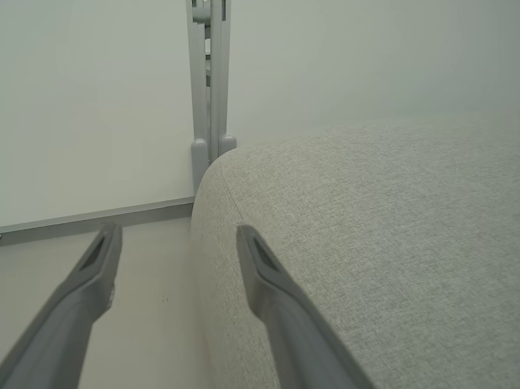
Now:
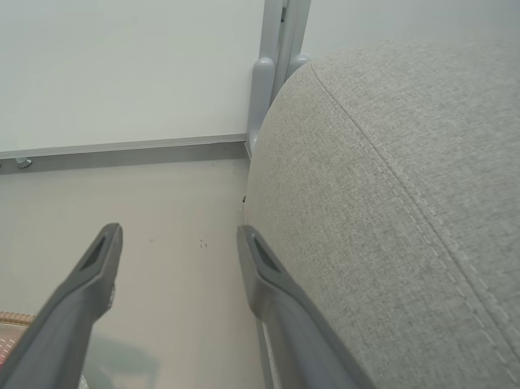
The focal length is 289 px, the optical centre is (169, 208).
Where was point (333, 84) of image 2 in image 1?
[229, 180]
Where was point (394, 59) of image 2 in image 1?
[266, 162]
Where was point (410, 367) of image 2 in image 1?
[265, 379]
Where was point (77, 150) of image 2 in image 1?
[45, 223]
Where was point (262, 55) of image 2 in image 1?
[196, 137]
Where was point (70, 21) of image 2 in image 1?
[35, 122]
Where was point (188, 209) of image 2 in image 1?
[149, 268]
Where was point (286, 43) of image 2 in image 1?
[213, 127]
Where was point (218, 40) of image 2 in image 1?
[159, 129]
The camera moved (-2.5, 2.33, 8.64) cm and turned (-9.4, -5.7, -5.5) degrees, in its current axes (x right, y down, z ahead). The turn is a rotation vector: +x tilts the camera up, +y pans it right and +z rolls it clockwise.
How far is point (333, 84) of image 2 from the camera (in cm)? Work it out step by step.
In image 1: (229, 180)
Lens distortion: small
Corrected for the turn = (229, 180) rotated by (9.4, 5.7, 5.5) degrees = (267, 137)
Shift in x = 267 − 333 = -66 px
Pixels from centre = 267 − 169 = 98 px
Depth = (focal length × move right − pixels from centre × move ahead) / shift = (289 × (-2.5) − 98 × 8.64) / (-66) = (-722.5 − 846.72) / (-66) = -1569.22 / (-66) = 23.8 cm
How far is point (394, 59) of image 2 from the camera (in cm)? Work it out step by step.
In image 1: (266, 162)
Lens distortion: too large to triangulate
Depth ≈ 21.4 cm
